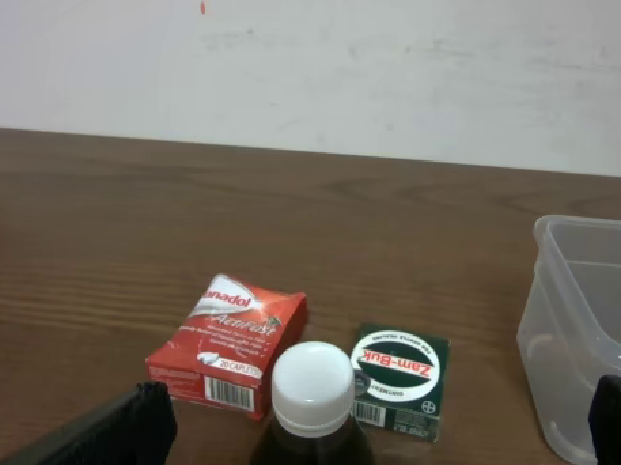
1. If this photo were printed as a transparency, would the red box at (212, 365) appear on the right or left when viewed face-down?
right
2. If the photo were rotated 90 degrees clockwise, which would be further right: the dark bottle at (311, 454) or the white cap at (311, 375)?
the white cap
